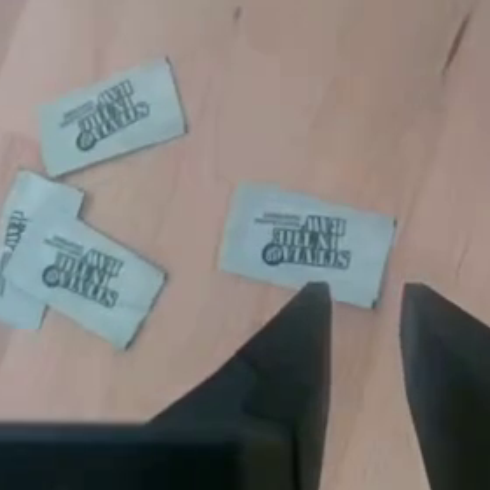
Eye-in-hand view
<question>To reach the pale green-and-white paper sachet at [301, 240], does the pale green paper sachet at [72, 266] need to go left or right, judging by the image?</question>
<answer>Right.</answer>
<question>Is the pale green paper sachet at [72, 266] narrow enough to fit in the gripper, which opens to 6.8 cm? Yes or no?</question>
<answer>Yes.</answer>
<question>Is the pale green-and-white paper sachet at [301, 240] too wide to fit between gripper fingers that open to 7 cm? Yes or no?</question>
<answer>No.</answer>
